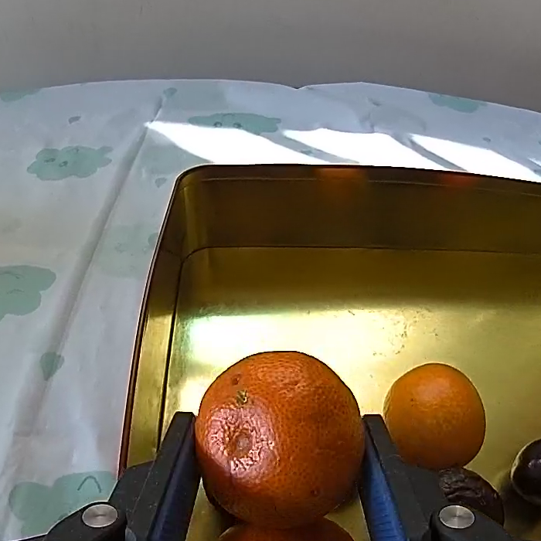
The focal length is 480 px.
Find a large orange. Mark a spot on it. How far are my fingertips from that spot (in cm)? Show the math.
Where the fingertips would meet: at (275, 424), depth ≈ 13.1 cm
Large orange: at (280, 432), depth ≈ 9.7 cm
Forward = object depth - fingertip depth = 9.7 - 13.1 = -3.4 cm
Right of the fingertips ≈ 0.1 cm
Down from the fingertips ≈ -0.7 cm
Total distance = √(forward² + right² + down²) = √((-3.4)² + 0.1² + (-0.7)²) = 3.5 cm
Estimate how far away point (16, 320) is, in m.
0.202
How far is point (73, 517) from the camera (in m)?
0.074
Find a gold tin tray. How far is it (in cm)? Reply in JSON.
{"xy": [374, 271], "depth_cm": 23.2}
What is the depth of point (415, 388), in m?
0.152
